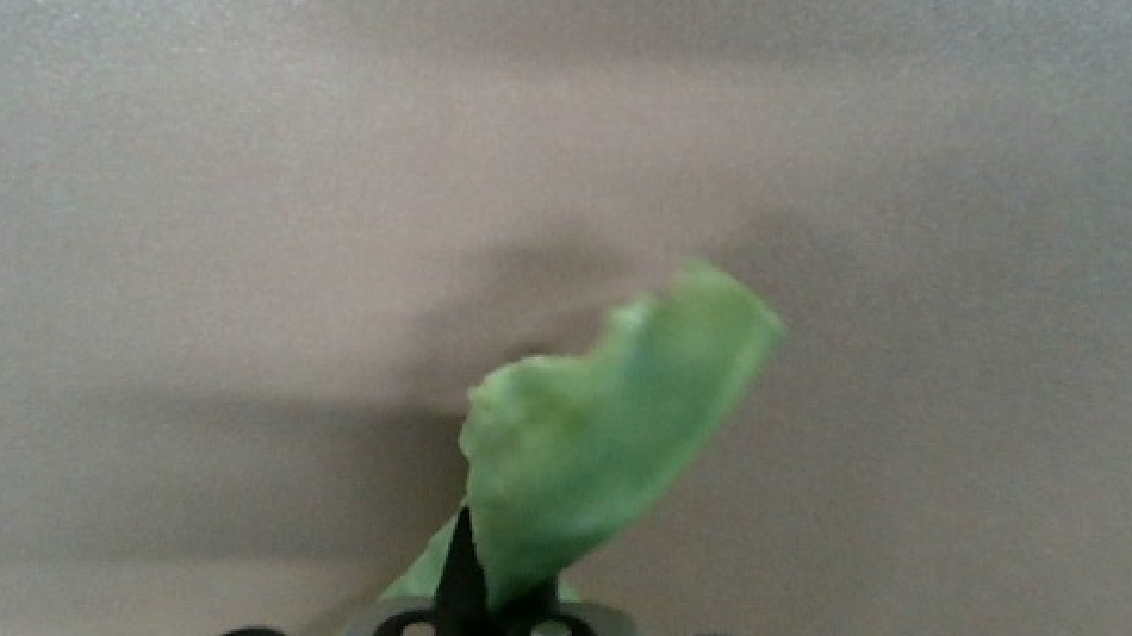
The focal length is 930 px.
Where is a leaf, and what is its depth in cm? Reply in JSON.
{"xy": [608, 437], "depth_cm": 13.8}
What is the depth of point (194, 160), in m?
0.147
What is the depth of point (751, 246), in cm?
15.7
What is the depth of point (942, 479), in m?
0.175
